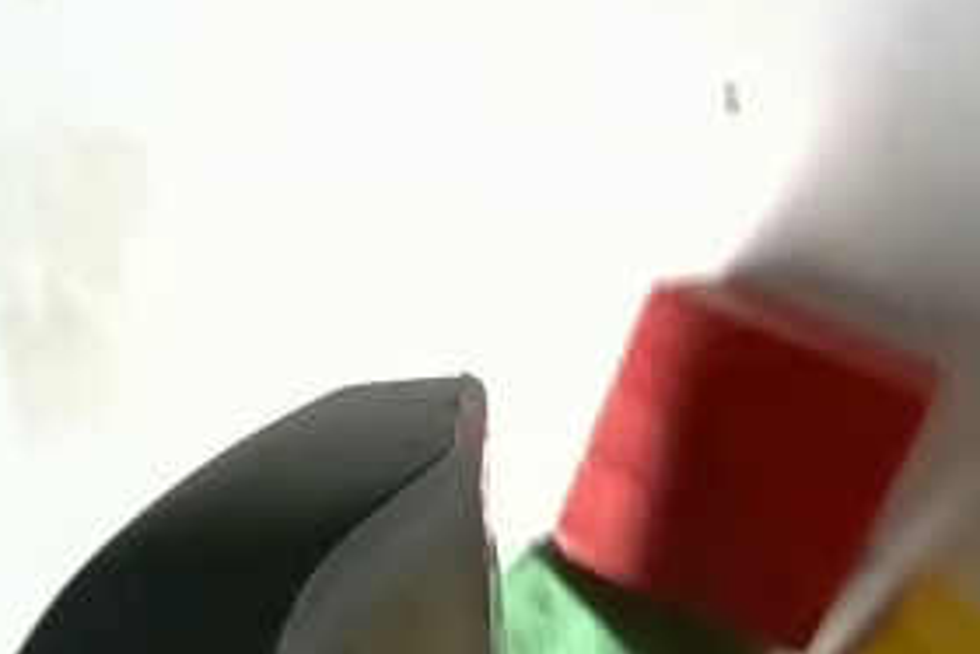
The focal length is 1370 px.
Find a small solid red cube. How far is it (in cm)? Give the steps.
Location: (757, 428)
Endpoints: (608, 404), (876, 515)
Size in pixels = sqrt((876 - 608)^2 + (515 - 404)^2) = 290 px
Physical size ≈ 3.8 cm
Depth = focal length * physical size / size in pixels = 1370 * 3.8 / 290 = 18.0 cm
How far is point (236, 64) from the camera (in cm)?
24.5
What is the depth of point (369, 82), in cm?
23.5
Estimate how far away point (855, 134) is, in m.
0.207
